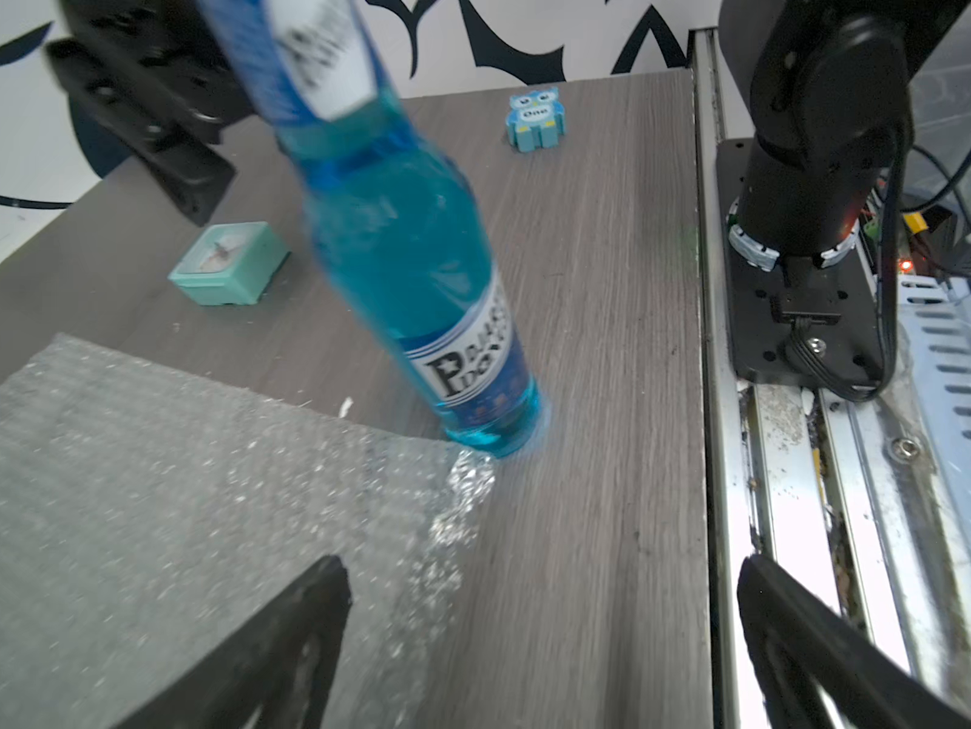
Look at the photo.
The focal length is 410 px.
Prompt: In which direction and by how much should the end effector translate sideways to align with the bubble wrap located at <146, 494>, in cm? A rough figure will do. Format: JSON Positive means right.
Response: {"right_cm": -23}

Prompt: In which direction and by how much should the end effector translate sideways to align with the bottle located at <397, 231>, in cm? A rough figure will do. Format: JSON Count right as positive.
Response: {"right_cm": -4}

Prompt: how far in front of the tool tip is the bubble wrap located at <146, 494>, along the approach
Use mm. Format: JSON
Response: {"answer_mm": 117}

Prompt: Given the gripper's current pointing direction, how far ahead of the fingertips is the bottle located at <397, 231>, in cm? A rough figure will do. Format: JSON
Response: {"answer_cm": 6}

